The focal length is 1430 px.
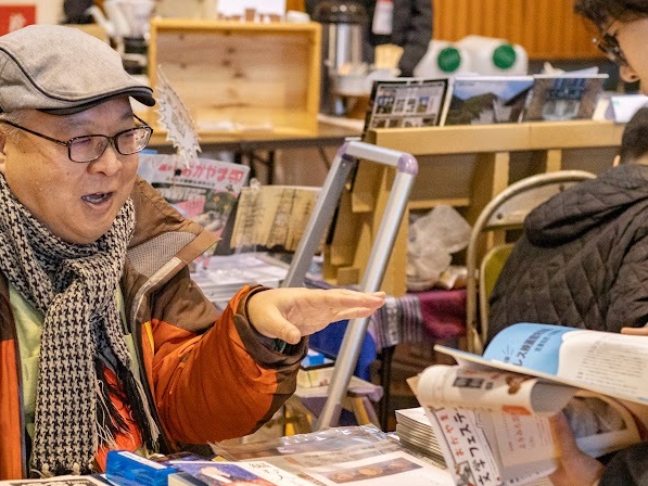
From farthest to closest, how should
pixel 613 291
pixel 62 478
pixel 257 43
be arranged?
pixel 257 43 > pixel 613 291 > pixel 62 478

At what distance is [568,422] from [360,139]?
231cm

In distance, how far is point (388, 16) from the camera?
6.60 meters

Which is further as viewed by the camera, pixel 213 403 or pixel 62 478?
pixel 213 403

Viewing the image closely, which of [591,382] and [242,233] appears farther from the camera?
[242,233]

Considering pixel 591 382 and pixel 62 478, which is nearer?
pixel 591 382

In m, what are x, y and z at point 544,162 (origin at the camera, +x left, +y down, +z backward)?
(-0.65, -0.24, -4.25)

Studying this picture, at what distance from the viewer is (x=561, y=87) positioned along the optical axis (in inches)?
168

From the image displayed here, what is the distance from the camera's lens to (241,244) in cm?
358

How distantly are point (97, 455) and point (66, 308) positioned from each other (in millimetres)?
238

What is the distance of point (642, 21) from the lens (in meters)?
1.53

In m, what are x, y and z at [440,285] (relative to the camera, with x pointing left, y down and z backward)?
(-0.33, 0.12, -4.04)

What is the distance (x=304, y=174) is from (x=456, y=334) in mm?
2192

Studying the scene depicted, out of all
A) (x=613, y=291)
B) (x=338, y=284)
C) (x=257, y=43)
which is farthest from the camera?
(x=257, y=43)

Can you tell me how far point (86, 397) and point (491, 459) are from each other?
2.51 ft

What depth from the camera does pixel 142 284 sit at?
7.90 feet

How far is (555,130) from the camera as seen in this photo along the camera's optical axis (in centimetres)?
420

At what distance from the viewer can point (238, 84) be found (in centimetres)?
516

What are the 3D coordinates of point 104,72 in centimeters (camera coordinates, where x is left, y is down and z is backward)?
(34, -26, -219)

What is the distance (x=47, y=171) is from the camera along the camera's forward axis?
7.21 ft

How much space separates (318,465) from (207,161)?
60.5 inches

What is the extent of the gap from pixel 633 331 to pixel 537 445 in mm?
323

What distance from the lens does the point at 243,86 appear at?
16.9 feet
